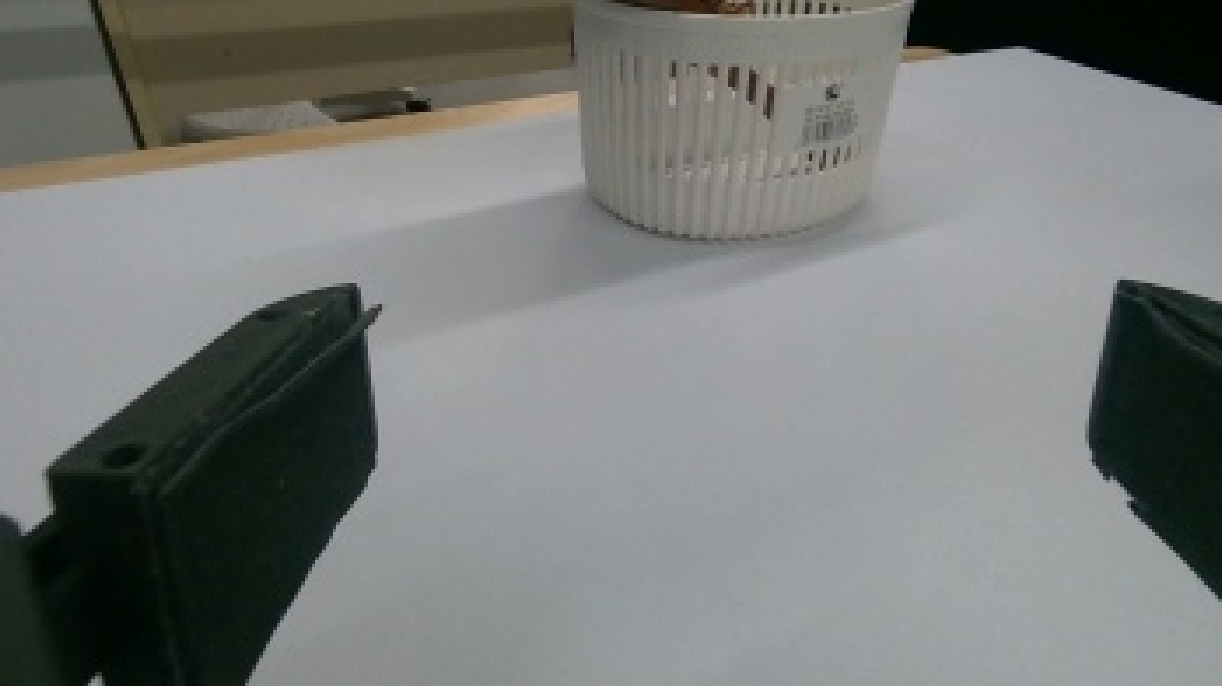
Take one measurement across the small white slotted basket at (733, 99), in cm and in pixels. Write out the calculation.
Physical size ≈ 14.0 cm
Edges: (575, 14), (889, 87)
Apparent size = √((889 − 575)² + (87 − 14)²) = 322 px
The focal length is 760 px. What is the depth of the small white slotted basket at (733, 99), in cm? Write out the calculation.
Depth = focal length × physical size / apparent size = 760 × 14.0 / 322 = 33.0 cm
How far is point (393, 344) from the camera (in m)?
0.270
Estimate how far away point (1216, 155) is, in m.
0.465
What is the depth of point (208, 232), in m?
0.336
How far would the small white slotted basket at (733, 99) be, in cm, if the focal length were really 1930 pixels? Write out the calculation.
Depth = focal length × physical size / apparent size = 1930 × 14.0 / 322 = 83.9 cm
